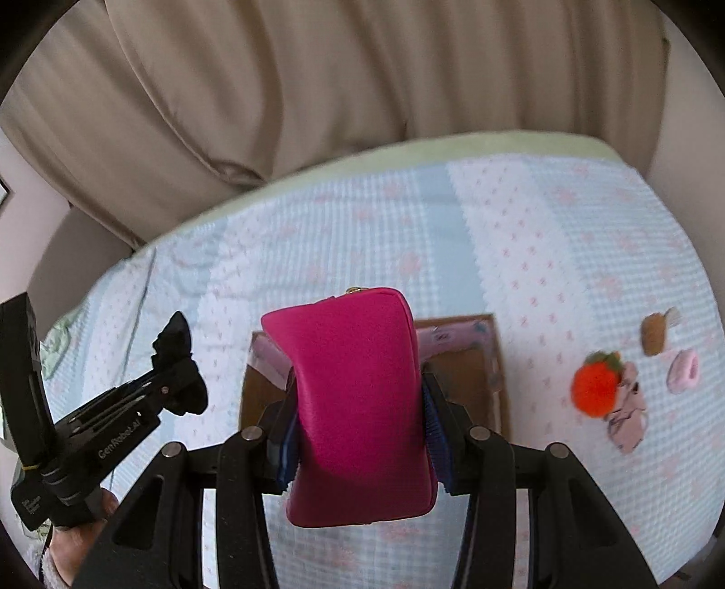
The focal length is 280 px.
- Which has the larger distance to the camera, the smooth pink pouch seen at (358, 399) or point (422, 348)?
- point (422, 348)
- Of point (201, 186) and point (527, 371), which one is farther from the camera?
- point (201, 186)
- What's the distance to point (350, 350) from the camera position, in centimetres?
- ~9.9 cm
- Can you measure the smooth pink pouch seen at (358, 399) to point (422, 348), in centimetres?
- ~25.8 cm
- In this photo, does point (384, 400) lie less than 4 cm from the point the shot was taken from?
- no
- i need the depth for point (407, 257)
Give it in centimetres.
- ~45.5 cm
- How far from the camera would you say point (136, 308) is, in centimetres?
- ~69.4 cm
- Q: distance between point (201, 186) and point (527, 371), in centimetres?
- ~95.3 cm
